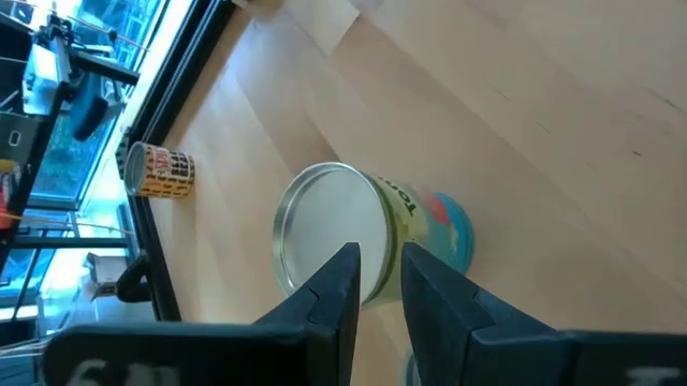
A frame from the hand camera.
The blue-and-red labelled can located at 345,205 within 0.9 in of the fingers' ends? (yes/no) no
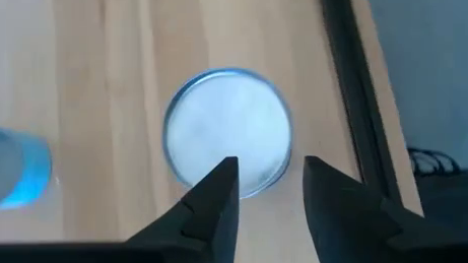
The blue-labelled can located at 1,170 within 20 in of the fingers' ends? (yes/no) yes
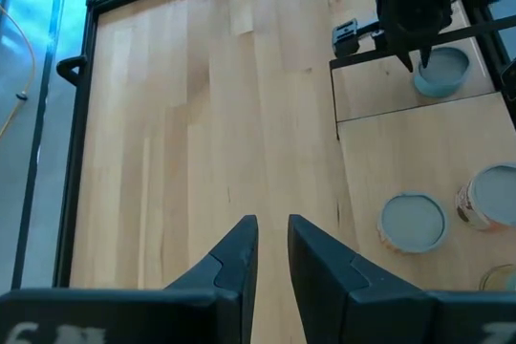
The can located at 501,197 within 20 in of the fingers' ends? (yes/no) yes
